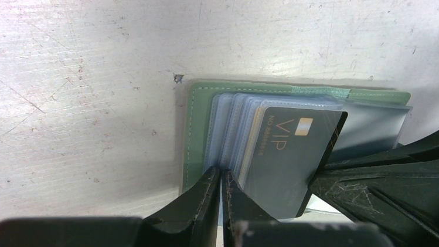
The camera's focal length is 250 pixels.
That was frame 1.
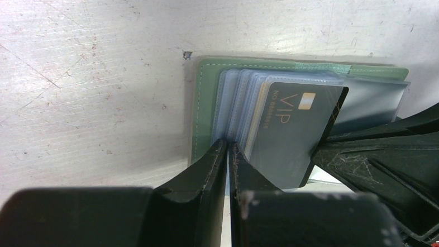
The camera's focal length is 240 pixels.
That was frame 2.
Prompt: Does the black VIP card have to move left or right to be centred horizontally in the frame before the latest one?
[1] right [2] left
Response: [2] left

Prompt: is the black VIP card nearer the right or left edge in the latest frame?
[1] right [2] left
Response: [1] right

